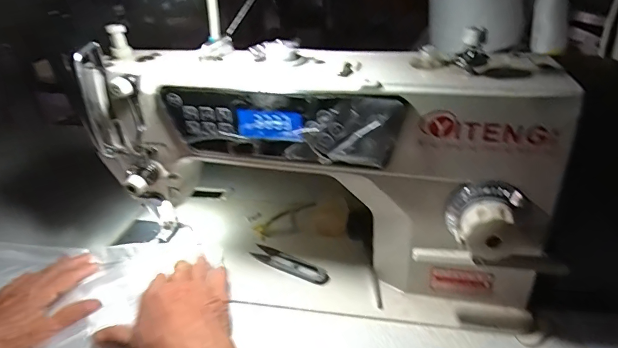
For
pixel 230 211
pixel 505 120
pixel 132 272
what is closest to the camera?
pixel 505 120

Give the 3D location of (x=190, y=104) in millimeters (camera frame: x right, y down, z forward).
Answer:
(-101, -59, 359)

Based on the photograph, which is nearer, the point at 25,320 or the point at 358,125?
the point at 358,125

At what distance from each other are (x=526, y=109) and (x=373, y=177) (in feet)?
0.421

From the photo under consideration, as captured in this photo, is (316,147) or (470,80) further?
(316,147)

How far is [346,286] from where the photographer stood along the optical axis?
43.0 cm

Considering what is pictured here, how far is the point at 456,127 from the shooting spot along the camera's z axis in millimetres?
320

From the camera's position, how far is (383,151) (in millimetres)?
338

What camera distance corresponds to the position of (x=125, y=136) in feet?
1.343

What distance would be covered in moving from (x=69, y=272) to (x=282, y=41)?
33.0 cm

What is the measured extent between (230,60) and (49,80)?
2.351 meters

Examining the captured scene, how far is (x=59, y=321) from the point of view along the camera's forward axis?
394 millimetres

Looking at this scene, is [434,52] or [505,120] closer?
[505,120]

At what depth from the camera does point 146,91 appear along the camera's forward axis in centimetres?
37.0

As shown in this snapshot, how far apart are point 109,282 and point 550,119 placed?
0.442 meters

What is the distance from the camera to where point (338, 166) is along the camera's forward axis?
359 mm

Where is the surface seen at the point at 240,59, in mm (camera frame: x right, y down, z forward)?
(-68, -114, 419)

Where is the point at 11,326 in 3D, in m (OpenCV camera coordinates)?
(-0.259, 0.132, 0.365)

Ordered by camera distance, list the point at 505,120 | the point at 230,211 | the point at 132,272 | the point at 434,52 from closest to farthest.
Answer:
the point at 505,120
the point at 434,52
the point at 132,272
the point at 230,211

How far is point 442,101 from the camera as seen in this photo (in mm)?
312

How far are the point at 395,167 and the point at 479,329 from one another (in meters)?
0.168

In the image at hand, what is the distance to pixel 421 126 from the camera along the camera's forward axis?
32.3 cm

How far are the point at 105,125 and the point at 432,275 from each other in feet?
1.127
